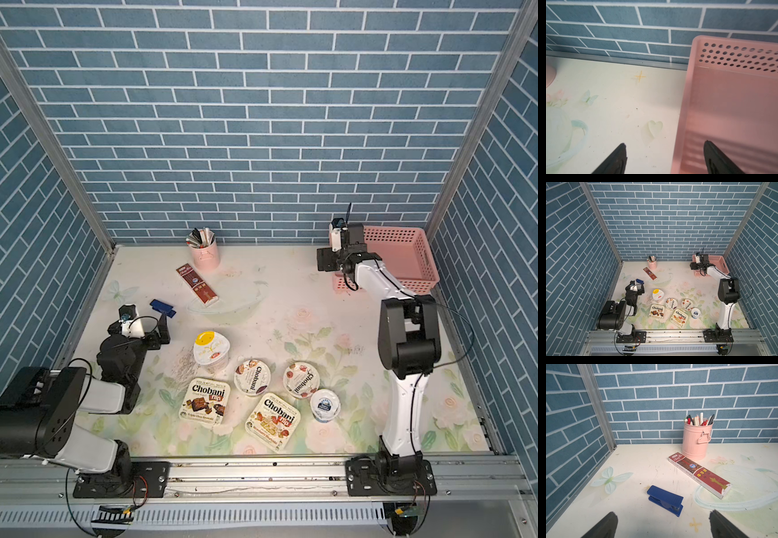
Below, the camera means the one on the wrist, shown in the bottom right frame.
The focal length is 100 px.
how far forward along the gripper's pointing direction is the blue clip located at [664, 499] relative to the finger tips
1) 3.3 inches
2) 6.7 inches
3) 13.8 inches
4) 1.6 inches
1)
